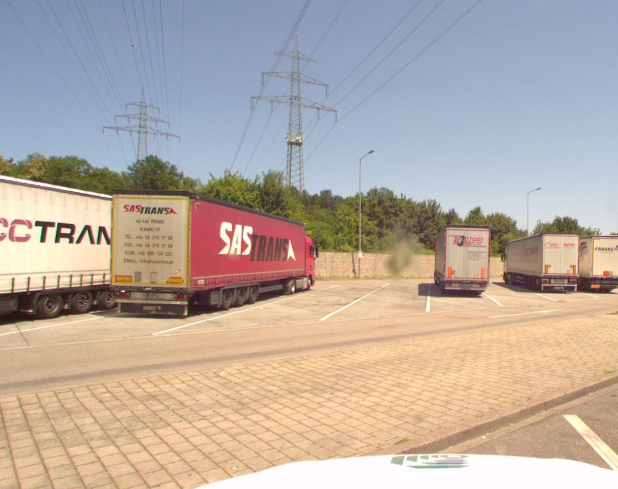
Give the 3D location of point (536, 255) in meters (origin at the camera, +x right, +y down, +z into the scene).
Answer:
(15.78, 0.65, 30.50)

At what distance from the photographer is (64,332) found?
1399cm

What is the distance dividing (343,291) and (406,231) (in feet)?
95.6

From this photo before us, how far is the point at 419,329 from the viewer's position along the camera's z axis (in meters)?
12.2

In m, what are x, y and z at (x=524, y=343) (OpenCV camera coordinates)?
(4.18, 1.88, 8.49)

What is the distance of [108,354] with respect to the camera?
33.7ft

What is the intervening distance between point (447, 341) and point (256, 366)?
12.7 feet

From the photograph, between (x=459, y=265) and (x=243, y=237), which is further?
(x=459, y=265)

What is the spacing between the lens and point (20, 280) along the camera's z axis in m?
15.8

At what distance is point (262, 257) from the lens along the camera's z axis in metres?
22.6

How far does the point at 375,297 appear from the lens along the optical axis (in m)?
24.7

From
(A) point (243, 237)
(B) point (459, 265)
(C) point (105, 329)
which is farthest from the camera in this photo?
(B) point (459, 265)

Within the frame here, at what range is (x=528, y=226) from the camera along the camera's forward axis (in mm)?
63255

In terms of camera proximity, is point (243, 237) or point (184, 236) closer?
point (184, 236)

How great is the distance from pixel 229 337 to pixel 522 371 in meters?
7.64

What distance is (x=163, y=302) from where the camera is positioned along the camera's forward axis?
54.7ft

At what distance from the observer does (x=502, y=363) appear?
6816 millimetres

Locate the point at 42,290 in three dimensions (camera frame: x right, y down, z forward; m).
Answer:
(-7.62, 1.42, 16.57)

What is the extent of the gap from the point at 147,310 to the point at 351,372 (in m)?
11.7

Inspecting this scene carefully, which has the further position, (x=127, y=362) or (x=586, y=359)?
(x=127, y=362)

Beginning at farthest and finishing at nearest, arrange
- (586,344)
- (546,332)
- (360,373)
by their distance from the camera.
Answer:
(546,332), (586,344), (360,373)

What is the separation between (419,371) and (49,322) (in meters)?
13.0

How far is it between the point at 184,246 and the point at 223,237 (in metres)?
2.83
